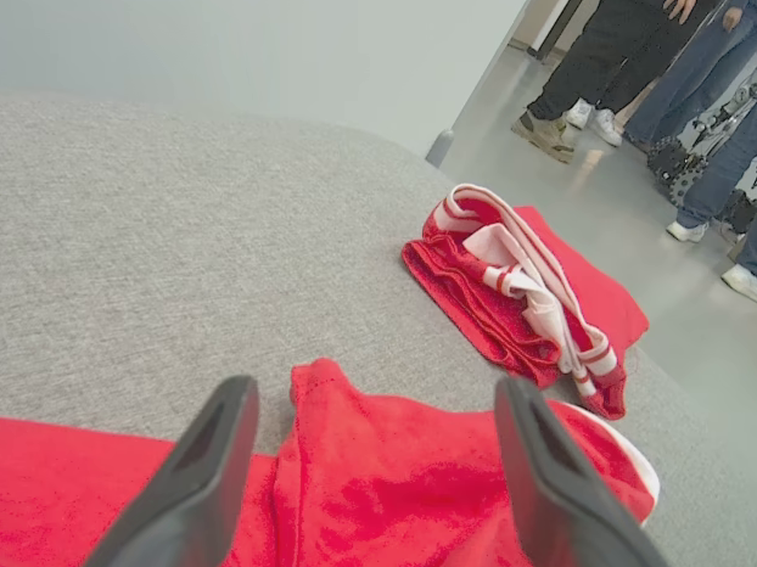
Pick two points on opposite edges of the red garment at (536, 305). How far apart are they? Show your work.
True size ≈ 14.7 cm
Opposite edges: (431, 214), (623, 382)
Size in the image = √((623 - 431)² + (382 - 214)²) = 255 px
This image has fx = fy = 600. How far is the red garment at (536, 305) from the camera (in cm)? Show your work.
Distance from the camera = focal length × true size / size in the image = 600 × 14.7 / 255 = 34.6 cm
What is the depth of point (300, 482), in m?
0.180
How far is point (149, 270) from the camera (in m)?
0.249
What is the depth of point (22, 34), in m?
0.576
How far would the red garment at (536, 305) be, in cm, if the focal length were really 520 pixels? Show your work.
Distance from the camera = focal length × true size / size in the image = 520 × 14.7 / 255 = 30.0 cm
